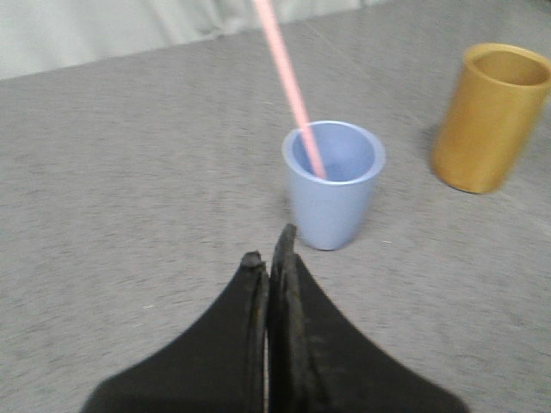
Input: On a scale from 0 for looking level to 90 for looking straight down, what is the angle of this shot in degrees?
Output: About 49 degrees
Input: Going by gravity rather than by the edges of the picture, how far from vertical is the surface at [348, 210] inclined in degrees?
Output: About 8 degrees
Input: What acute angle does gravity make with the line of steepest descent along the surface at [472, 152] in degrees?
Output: About 0 degrees
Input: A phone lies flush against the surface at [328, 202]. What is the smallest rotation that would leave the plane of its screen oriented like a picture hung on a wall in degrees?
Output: About 7 degrees
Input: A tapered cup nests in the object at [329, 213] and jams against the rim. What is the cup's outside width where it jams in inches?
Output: About 2.9 inches
